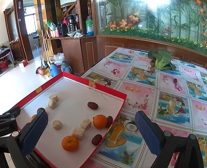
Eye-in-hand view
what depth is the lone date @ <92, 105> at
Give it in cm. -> 27.8 centimetres.
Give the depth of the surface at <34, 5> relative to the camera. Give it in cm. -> It's 138.3 centimetres away.
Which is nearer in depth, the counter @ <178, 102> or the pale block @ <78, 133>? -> The pale block is closer to the camera.
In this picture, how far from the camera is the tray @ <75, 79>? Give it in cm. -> I'd say 36.9 centimetres.
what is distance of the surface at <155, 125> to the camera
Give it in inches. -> 3.2 inches, roughly.
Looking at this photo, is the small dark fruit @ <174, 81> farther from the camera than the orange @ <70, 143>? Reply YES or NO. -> YES.
